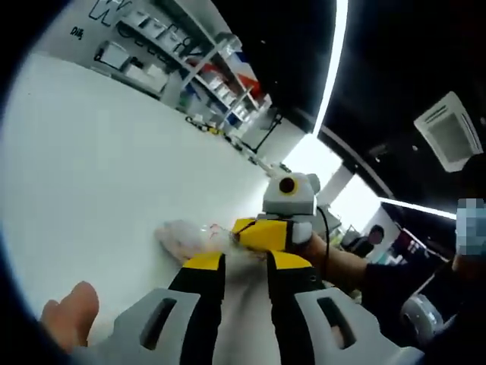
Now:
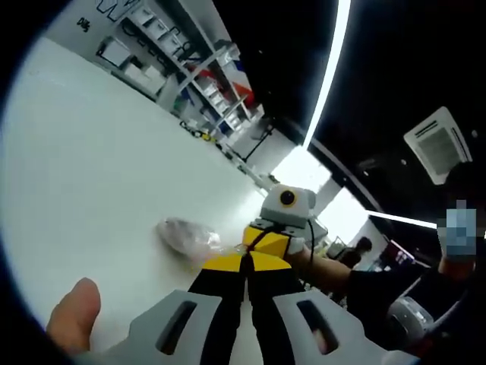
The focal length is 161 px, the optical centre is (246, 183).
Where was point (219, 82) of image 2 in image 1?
[223, 75]
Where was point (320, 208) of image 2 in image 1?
[333, 196]
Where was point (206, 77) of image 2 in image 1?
[210, 71]
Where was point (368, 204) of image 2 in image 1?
[380, 191]
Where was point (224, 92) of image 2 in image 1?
[229, 84]
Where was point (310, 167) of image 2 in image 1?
[322, 154]
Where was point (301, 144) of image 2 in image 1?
[311, 131]
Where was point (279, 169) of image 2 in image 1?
[289, 158]
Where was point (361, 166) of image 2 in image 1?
[372, 152]
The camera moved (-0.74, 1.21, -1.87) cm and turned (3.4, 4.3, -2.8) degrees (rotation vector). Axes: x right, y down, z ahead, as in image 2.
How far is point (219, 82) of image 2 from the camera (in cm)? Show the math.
Match in image 1: (223, 75)
Lens distortion: too large to triangulate
Depth by eye ≈ 296.8 cm
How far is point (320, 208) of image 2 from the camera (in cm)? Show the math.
Match in image 1: (333, 196)
Lens distortion: too large to triangulate
Depth by eye ≈ 491.6 cm
